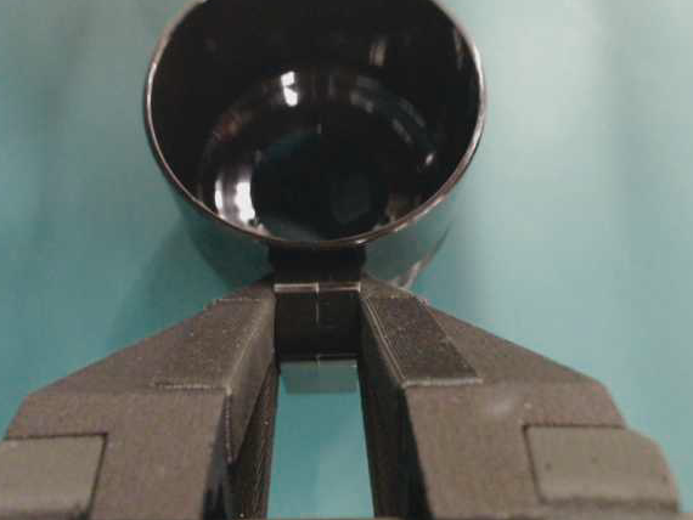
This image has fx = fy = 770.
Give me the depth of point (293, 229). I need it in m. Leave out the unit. 0.193
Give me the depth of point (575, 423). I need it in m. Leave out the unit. 0.090
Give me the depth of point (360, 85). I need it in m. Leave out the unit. 0.194
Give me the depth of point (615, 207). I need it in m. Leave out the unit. 0.210
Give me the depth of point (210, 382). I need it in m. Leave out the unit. 0.091
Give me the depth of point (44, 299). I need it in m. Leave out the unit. 0.203
